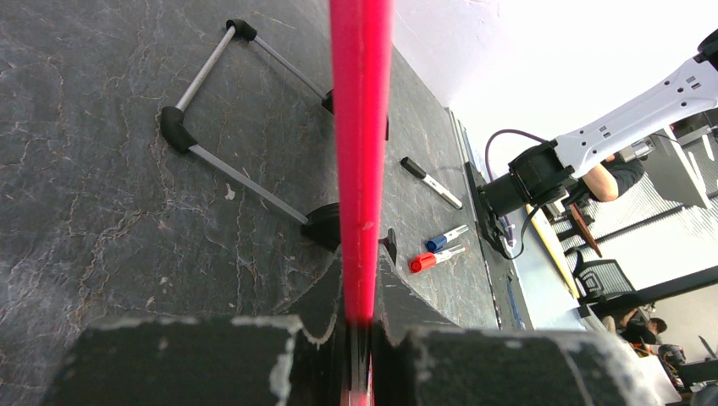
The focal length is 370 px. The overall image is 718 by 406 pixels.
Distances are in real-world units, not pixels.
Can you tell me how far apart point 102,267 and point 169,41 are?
0.155 m

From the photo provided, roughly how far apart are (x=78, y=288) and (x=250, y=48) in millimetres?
227

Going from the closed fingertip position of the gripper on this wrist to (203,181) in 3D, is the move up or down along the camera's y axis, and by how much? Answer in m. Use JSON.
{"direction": "up", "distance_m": 0.031}

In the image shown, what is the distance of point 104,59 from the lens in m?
0.183

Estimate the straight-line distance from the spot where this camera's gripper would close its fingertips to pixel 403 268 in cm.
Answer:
18.0

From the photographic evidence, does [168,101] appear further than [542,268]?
No

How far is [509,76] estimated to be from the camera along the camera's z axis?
0.797 meters

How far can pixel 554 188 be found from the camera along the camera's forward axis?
55.8 cm

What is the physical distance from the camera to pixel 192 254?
0.171 metres

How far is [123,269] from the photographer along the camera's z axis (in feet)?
0.473

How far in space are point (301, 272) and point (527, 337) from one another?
0.644 feet

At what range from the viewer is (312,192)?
27.0cm

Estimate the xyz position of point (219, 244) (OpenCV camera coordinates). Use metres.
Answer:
(-0.073, 0.020, 0.184)

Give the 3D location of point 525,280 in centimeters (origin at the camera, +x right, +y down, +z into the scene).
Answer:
(28.0, 13.2, 63.9)

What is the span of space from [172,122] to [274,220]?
7.8 centimetres

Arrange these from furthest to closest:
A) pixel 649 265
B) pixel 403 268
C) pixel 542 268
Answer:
pixel 649 265 > pixel 542 268 > pixel 403 268

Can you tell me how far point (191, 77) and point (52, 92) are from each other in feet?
0.269

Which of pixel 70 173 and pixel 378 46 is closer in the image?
pixel 378 46

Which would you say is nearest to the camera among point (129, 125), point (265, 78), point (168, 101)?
point (129, 125)

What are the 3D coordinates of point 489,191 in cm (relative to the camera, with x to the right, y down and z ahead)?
(21.4, -2.3, 62.9)

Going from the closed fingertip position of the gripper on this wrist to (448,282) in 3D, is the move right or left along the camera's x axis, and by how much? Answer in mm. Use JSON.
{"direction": "right", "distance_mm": 89}

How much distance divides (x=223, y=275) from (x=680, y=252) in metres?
4.235

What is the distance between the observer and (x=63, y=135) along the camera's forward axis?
0.150 metres

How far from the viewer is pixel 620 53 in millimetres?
748

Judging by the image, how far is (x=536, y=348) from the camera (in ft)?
0.110

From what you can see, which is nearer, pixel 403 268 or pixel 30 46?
pixel 30 46

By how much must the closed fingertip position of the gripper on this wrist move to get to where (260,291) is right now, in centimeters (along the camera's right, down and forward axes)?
(-5.3, 2.7, 4.2)
